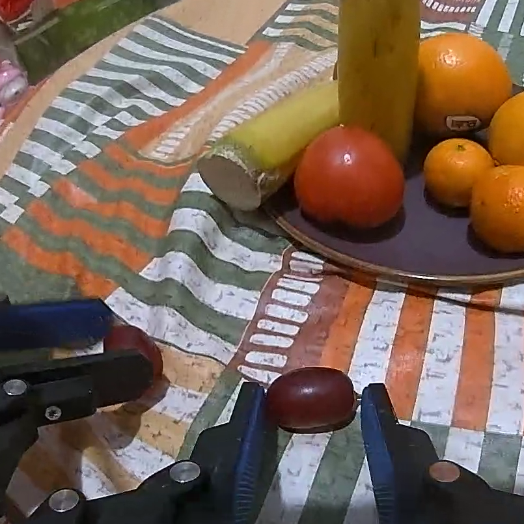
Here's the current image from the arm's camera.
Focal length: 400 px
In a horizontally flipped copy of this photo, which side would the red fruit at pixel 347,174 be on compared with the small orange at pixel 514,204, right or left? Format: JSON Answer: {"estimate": "right"}
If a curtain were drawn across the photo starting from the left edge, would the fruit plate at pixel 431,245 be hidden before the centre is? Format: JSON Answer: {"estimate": "no"}
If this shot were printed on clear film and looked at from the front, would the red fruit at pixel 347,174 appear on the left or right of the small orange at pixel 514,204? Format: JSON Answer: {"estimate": "left"}
